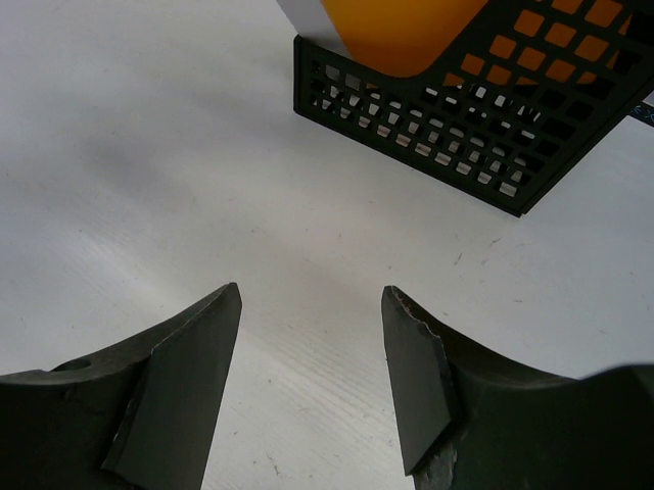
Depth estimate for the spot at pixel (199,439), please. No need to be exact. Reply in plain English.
The spot at pixel (199,439) appears at a camera distance of 11 cm.
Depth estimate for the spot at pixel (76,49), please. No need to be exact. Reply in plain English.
The spot at pixel (76,49) appears at a camera distance of 44 cm.
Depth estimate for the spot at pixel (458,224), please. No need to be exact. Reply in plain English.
The spot at pixel (458,224) appears at a camera distance of 38 cm.
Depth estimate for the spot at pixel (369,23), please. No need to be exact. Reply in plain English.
The spot at pixel (369,23) appears at a camera distance of 32 cm.
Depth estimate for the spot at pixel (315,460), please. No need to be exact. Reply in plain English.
The spot at pixel (315,460) appears at a camera distance of 28 cm.
